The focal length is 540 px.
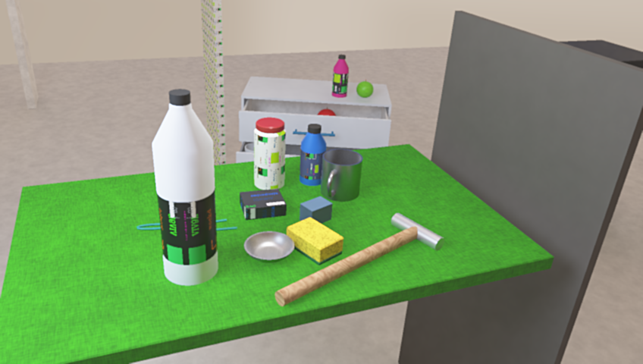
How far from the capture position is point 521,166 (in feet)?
3.886

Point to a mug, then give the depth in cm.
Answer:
[340,176], 112.4 cm

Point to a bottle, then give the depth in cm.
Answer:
(312, 155), 117.4 cm

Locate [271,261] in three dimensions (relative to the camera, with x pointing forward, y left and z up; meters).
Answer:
(0.920, 0.085, -0.135)

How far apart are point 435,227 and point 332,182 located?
230mm

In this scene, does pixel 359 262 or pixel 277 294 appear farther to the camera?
pixel 359 262

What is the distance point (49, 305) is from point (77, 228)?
217 mm

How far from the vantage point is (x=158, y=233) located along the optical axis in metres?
1.006

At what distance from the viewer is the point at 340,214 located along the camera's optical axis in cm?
110.4

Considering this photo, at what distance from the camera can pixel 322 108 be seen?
2.337 meters

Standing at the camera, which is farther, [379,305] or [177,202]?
[379,305]

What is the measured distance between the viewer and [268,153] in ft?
3.696

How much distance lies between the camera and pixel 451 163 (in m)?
1.431

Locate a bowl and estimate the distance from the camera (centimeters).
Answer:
(269, 246), 97.9 centimeters

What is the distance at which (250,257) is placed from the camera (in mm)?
954

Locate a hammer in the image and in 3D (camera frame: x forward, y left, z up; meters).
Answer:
[361,258], at (0.931, -0.069, -0.133)

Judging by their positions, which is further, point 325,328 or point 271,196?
point 325,328

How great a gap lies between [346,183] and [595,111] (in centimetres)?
48.9

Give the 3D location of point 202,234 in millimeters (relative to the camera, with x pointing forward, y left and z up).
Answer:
(845, 186, -82)

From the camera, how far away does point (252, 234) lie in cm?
101.9

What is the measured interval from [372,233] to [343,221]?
0.226 ft
